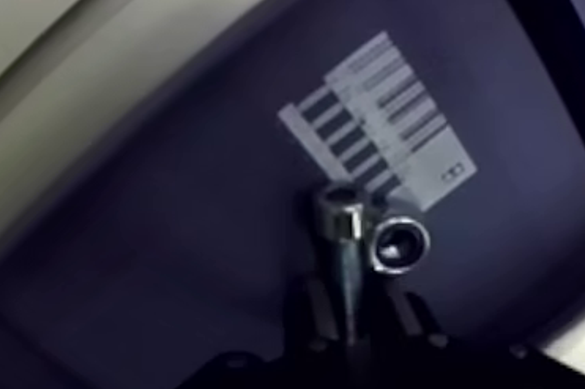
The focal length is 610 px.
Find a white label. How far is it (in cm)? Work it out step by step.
Pixel: (371, 126)
Opposite edges: (331, 178), (433, 98)
Size in the image = √((433 - 331)² + (178 - 98)²) = 130 px
Physical size ≈ 3.6 cm
Depth = focal length · physical size / size in the image = 610 · 3.6 / 130 = 16.9 cm
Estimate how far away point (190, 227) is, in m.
0.168
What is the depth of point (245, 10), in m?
0.147
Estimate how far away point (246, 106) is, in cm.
15.3
